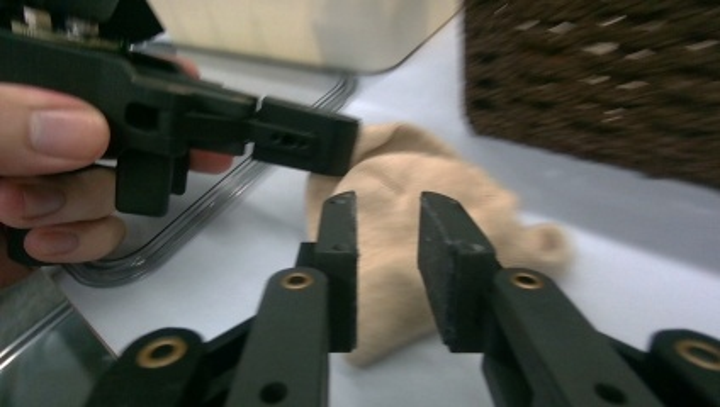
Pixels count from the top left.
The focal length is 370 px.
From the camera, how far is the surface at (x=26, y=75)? 112 millimetres
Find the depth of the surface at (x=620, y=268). 129 millimetres
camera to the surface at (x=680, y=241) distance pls 132 millimetres
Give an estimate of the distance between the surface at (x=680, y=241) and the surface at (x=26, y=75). 225 millimetres
